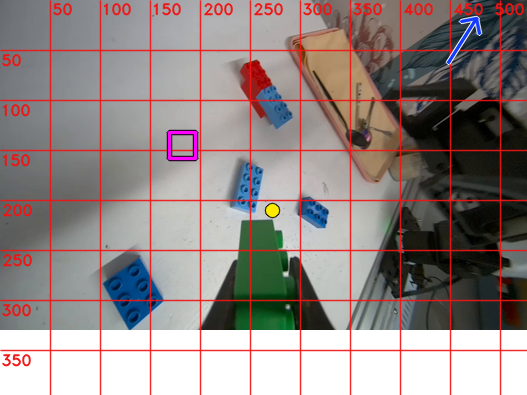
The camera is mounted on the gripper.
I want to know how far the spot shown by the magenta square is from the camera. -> 25.5 cm
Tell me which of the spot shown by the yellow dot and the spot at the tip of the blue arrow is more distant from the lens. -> The spot at the tip of the blue arrow
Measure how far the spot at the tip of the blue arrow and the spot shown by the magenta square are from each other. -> 67.0 cm
